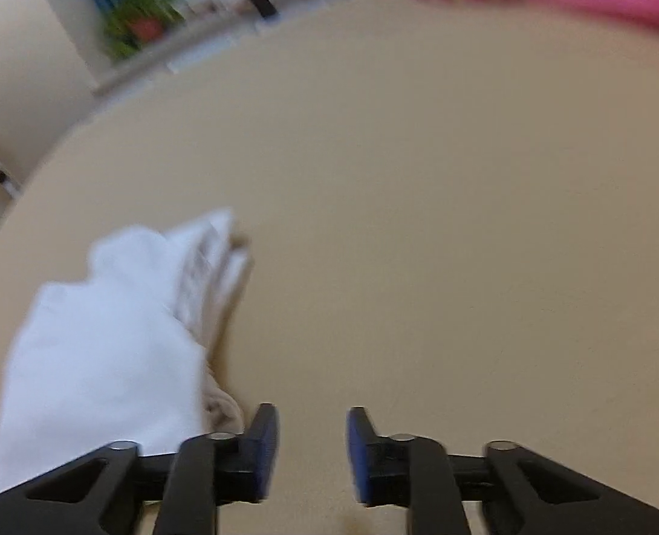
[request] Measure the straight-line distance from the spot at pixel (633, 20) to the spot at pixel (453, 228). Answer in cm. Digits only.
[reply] 61.2
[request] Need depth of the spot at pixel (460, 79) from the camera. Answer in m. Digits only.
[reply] 0.562
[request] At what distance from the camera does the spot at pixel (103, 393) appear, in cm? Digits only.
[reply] 26.6
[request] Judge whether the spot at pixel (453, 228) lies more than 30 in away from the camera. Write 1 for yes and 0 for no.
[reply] 0
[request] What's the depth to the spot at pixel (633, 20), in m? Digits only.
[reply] 0.557
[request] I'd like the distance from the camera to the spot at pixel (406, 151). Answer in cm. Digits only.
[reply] 46.3
